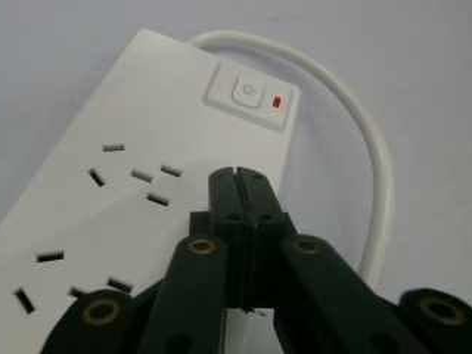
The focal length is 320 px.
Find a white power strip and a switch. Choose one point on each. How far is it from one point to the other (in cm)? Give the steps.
White power strip: at (185, 114), depth: about 13.4 cm
Switch: at (248, 90), depth: about 14.5 cm
Difference across the image: about 3.1 cm
Depth difference = 14.5 - 13.4 = 1.1 cm
Straight-line distance = sqrt(difference across the image^2 + depth difference^2) = sqrt(3.1^2 + 1.1^2) = 3.3 cm
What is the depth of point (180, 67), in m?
0.147
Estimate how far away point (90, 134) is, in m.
0.121
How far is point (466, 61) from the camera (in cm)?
23.8
